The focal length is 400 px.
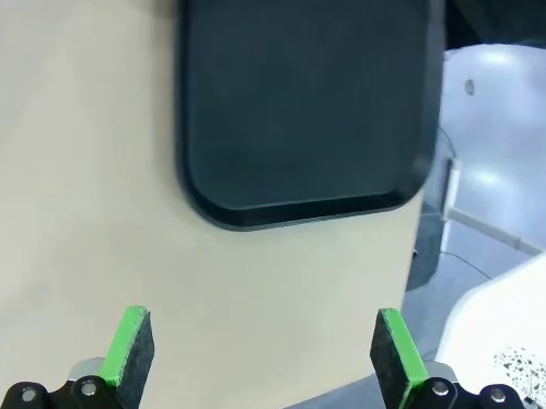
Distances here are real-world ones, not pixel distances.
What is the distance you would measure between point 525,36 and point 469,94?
4.513 ft

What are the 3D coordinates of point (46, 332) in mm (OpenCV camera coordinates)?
(-182, 102, 269)

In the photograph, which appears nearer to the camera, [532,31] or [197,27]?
[197,27]

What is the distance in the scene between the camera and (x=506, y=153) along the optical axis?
188.9 cm

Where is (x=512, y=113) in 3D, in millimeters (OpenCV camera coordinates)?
(1295, -506, 1831)

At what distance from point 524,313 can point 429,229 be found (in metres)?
0.47

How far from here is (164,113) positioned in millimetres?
268

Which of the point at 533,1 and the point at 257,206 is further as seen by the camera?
the point at 533,1

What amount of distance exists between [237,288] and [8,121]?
0.23 meters

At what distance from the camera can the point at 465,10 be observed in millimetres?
414

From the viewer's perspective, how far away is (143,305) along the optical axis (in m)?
0.30

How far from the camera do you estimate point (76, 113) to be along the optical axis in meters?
0.24

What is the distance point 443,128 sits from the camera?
5.188ft

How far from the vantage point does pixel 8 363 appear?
0.848 ft

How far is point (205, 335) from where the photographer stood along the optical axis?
0.34m

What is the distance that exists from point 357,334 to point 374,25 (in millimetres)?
333

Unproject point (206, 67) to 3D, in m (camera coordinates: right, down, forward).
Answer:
(-0.047, -0.098, 0.268)

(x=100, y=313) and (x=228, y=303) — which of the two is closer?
(x=100, y=313)

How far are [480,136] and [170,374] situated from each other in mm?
1853

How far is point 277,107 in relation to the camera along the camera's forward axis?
30.4 centimetres

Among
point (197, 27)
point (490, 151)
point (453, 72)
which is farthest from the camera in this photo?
point (490, 151)

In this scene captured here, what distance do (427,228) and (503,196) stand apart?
1.21 meters

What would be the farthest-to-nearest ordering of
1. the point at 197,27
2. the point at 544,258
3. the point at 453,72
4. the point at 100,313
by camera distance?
the point at 453,72, the point at 544,258, the point at 100,313, the point at 197,27
